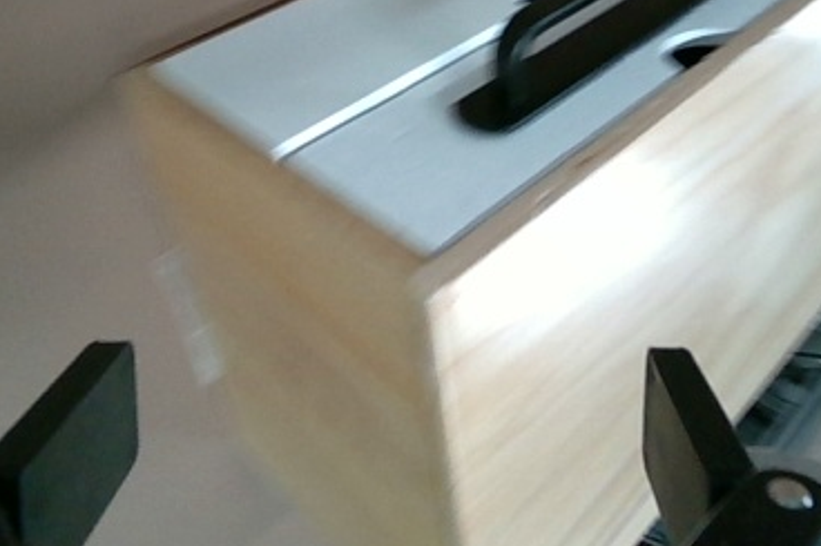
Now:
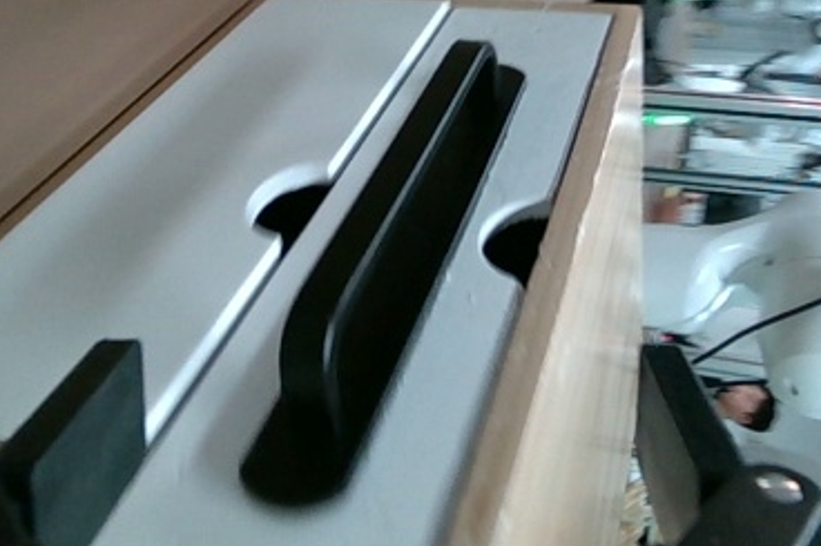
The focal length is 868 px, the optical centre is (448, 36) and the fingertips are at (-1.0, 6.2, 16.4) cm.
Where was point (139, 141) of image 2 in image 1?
out of view
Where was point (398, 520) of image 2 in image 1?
[533, 156]
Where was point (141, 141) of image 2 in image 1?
out of view
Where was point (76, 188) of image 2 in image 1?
out of view
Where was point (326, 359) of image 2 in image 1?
[513, 57]
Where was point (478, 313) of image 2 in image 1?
[641, 79]
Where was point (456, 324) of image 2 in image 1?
[623, 80]
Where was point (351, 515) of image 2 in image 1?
[508, 145]
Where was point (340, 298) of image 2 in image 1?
[532, 26]
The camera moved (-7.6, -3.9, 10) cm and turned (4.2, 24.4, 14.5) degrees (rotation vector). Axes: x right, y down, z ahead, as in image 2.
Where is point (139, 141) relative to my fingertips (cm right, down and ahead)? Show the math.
In image 1: out of view, so can't triangulate
Depth by eye: about 35.0 cm
Right of the camera = (x - centre x) * depth / focal length = (139 - 448) * 35.0 / 868 = -12.5 cm
Down from the camera = (y - centre y) * depth / focal length = (141 - 36) * 35.0 / 868 = 4.2 cm
From the fingertips = (right, down, depth) - fingertips = (-12.5, 4.2, 35.0) - (-1.0, 6.2, 16.4) = (-11.5, -2.0, 18.6) cm
Between the fingers? no
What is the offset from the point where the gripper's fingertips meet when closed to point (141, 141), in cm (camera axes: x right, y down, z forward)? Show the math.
In image 1: out of view, so can't triangulate
Depth by eye: about 35.0 cm
Right of the camera = (x - centre x) * depth / focal length = (141 - 448) * 35.0 / 868 = -12.4 cm
Down from the camera = (y - centre y) * depth / focal length = (141 - 36) * 35.0 / 868 = 4.2 cm
From the fingertips = (right, down, depth) - fingertips = (-12.4, 4.2, 35.0) - (-1.0, 6.2, 16.4) = (-11.4, -2.0, 18.6) cm
Between the fingers? no
